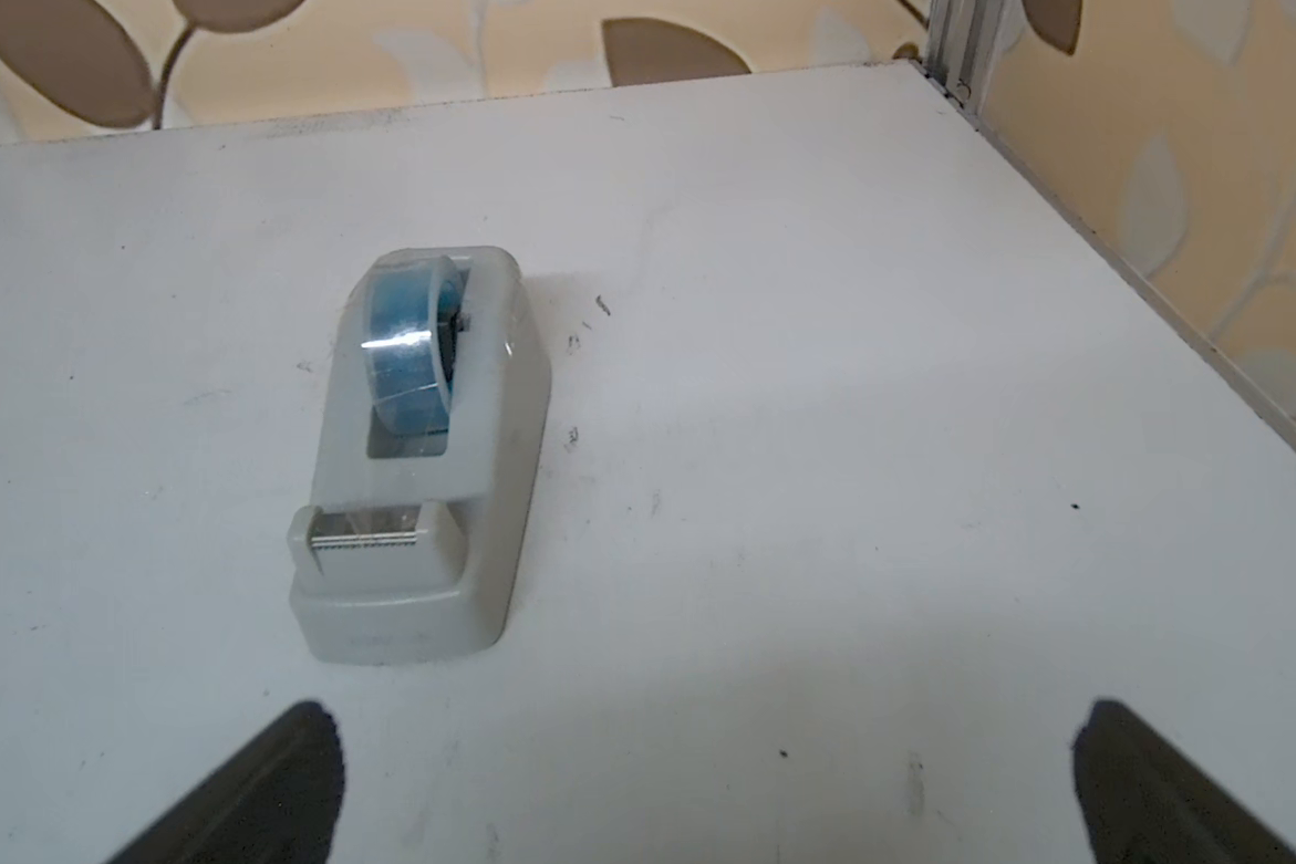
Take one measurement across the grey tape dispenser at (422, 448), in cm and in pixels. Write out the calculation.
Actual span: about 11.8 cm
Endpoints: (381, 663), (462, 248)
Span in the image = sqrt((462 - 381)^2 + (663 - 248)^2) = 423 px
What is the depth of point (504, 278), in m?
0.239
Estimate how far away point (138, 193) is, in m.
0.371
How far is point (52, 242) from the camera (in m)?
0.338
